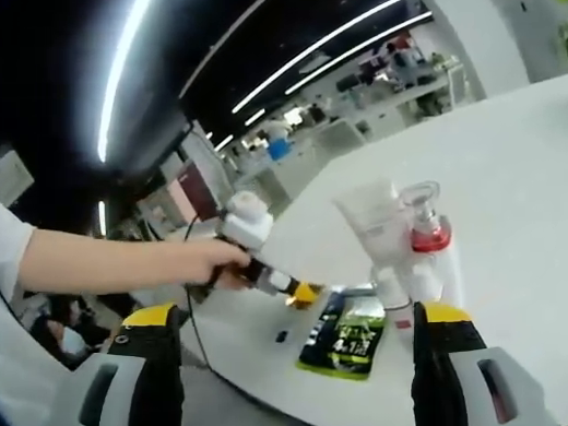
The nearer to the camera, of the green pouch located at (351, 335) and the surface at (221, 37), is the green pouch located at (351, 335).
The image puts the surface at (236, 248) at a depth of 31.2 centimetres.
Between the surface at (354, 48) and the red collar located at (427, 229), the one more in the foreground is the red collar located at (427, 229).
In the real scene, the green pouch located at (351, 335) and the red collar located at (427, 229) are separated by 18.8 centimetres, point to point.
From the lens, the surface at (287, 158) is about 294.8 centimetres away.
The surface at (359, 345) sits 25.2 centimetres from the camera.
